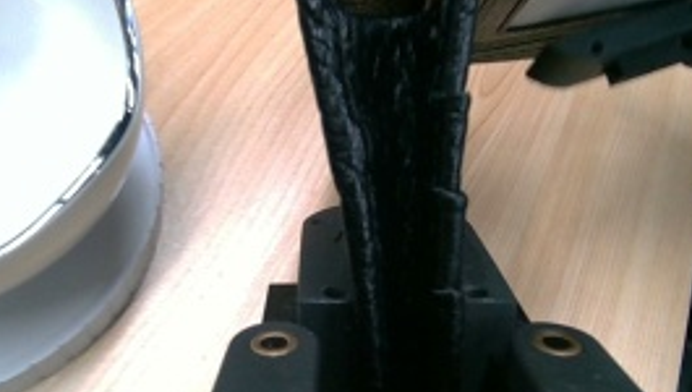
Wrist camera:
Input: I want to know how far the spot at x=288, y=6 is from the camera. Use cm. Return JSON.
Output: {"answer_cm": 31.0}
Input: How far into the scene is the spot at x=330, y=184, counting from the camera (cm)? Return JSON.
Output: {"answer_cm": 25.4}
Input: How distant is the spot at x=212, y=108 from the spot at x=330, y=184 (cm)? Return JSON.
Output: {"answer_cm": 6.4}
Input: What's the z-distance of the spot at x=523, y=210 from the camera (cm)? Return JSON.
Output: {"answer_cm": 27.6}
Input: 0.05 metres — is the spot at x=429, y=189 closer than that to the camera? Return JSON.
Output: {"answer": false}
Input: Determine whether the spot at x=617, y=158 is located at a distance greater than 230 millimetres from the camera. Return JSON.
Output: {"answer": true}
